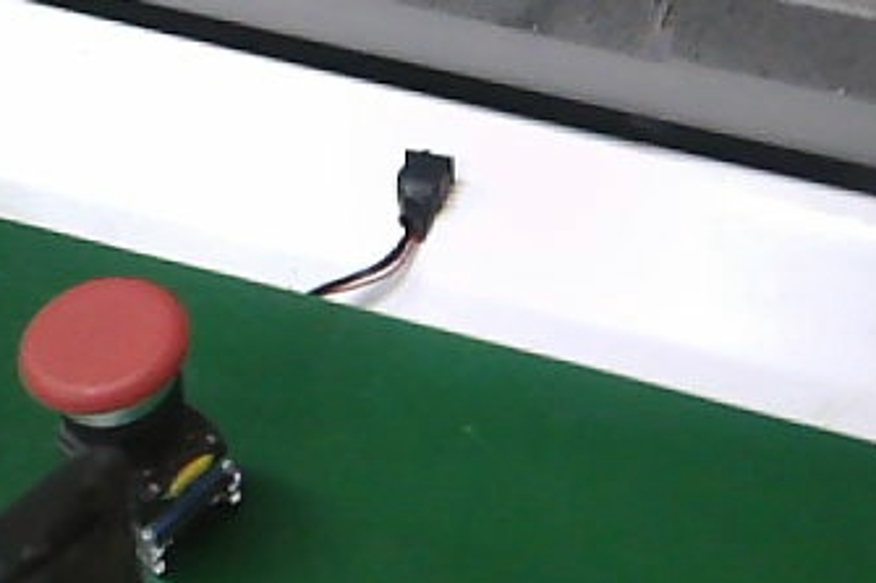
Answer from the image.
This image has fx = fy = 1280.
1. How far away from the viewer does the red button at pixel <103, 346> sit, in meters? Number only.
0.279
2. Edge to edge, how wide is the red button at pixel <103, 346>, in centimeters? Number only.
3.4
